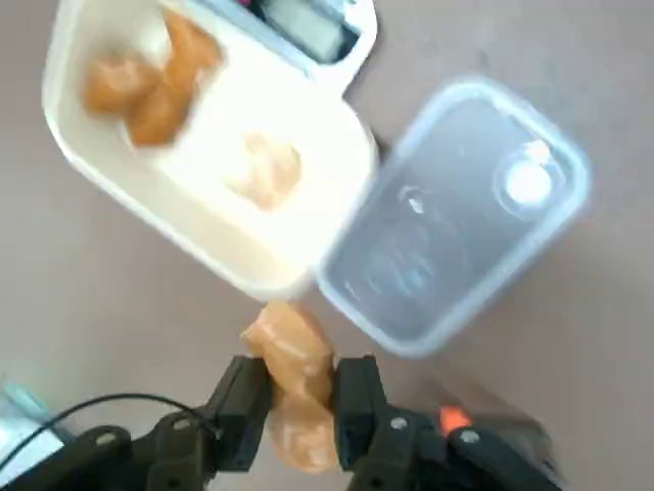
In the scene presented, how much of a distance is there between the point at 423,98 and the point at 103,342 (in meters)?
0.408

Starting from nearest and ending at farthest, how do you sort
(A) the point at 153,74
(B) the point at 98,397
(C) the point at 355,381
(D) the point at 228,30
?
(C) the point at 355,381
(D) the point at 228,30
(A) the point at 153,74
(B) the point at 98,397

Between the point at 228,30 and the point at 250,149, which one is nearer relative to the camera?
the point at 228,30

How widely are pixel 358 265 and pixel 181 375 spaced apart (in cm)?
23.3

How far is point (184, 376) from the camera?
0.404 m

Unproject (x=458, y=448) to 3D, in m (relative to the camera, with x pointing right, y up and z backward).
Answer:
(0.030, -0.046, -0.091)

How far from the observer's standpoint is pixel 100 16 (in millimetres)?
230

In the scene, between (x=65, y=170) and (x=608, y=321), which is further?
(x=65, y=170)

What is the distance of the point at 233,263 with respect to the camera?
235 mm

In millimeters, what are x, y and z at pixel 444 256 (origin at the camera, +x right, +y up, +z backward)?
(81, -5, -281)

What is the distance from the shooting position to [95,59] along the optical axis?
0.242 m

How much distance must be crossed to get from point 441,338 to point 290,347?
0.647 feet

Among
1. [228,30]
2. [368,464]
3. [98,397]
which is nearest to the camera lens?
[368,464]

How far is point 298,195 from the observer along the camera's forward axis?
0.254 m

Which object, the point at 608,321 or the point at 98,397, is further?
the point at 98,397

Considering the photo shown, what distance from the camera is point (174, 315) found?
0.385 metres

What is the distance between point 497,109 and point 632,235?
0.370 ft

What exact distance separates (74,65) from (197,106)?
0.239 feet

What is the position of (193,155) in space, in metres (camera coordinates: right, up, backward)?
(-0.095, 0.065, -0.275)

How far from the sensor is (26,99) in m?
0.373

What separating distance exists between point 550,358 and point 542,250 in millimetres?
80

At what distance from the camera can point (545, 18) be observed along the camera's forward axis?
22.5 cm

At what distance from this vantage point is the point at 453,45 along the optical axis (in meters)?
0.244
